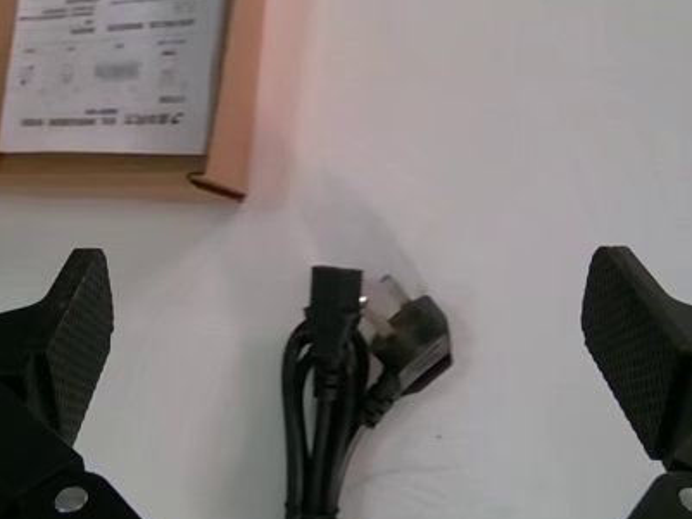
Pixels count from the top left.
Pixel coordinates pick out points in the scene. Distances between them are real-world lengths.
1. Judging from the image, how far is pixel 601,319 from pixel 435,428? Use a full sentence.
Measured point to point, pixel 601,319 and pixel 435,428 are 0.208 m apart.
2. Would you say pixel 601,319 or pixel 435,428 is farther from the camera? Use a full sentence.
Between pixel 435,428 and pixel 601,319, the one that lies farther from the camera is pixel 435,428.
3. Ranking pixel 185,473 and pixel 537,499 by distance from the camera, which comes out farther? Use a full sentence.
Between pixel 185,473 and pixel 537,499, the greater distance from the camera belongs to pixel 185,473.
